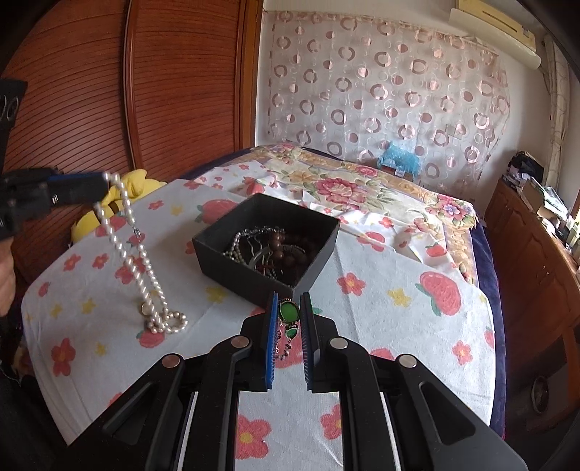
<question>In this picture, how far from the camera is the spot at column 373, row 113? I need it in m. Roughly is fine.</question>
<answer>1.61 m</answer>
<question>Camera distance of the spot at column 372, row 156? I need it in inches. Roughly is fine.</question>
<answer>73 in</answer>
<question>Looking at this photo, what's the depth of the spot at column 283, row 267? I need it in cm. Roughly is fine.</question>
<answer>25 cm</answer>
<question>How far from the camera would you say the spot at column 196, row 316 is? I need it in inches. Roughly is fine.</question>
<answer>9 in</answer>
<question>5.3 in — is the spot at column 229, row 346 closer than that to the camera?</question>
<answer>yes</answer>
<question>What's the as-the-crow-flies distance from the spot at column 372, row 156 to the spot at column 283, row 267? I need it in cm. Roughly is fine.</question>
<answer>198 cm</answer>
